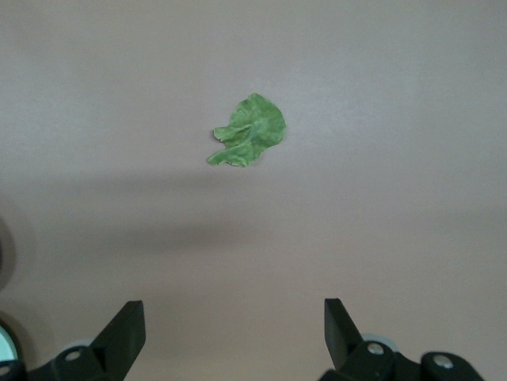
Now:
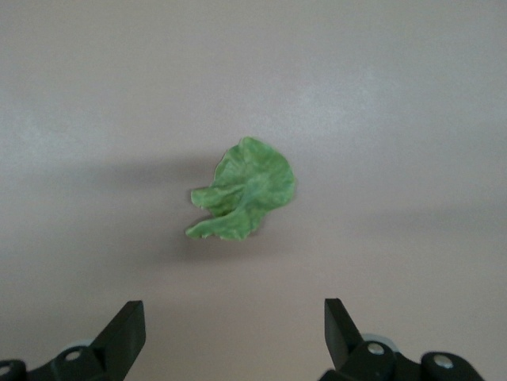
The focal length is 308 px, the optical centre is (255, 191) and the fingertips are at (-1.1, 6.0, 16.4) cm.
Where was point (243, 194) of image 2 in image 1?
[250, 131]
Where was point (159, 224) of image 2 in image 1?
[189, 153]
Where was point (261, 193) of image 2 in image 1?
[262, 131]
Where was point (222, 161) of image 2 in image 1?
[235, 110]
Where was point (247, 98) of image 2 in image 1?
[255, 66]
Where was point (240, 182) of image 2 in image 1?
[248, 123]
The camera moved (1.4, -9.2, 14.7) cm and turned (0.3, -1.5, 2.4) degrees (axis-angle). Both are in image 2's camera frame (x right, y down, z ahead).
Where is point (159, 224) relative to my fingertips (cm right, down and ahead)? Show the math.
Same point in image 1: (189, 153)
Lens distortion: small
Corrected for the turn = (189, 153) rotated by (-0.3, 1.5, -2.4) degrees = (196, 157)
Parallax in y = 157 - 224 = -67 px
Pixels from centre = 157 - 191 = -34 px
Depth = (focal length * move down - pixels from centre * move ahead) / parallax = (308 * (-9.2) - (-34) * 14.7) / (-67) = (-2833.6 - (-499.8)) / (-67) = -2333.8 / (-67) = 34.8 cm
Right of the camera = (x - centre x) * depth / focal length = (159 - 255) * 34.8 / 308 = -10.8 cm
Down from the camera = (y - centre y) * depth / focal length = (224 - 191) * 34.8 / 308 = 3.7 cm
From the fingertips = (right, down, depth) - fingertips = (-10.8, 3.7, 34.8) - (-1.1, 6.0, 16.4) = (-9.7, -2.3, 18.4) cm
Would closing now pinch that exact spot? no
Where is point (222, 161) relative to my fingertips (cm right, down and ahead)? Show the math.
Same point in image 1: (235, 110)
Lens distortion: small
Corrected for the turn = (235, 110) rotated by (-0.3, 1.5, -2.4) degrees = (240, 113)
Parallax in y = 113 - 161 = -48 px
Pixels from centre = 113 - 191 = -78 px
Depth = (focal length * move down - pixels from centre * move ahead) / parallax = (308 * (-9.2) - (-78) * 14.7) / (-48) = (-2833.6 - (-1146.6)) / (-48) = -1687 / (-48) = 35.1 cm
Right of the camera = (x - centre x) * depth / focal length = (222 - 255) * 35.1 / 308 = -3.8 cm
Down from the camera = (y - centre y) * depth / focal length = (161 - 191) * 35.1 / 308 = -3.4 cm
From the fingertips = (right, down, depth) - fingertips = (-3.8, -3.4, 35.1) - (-1.1, 6.0, 16.4) = (-2.7, -9.4, 18.7) cm
Would closing now pinch that exact spot? no
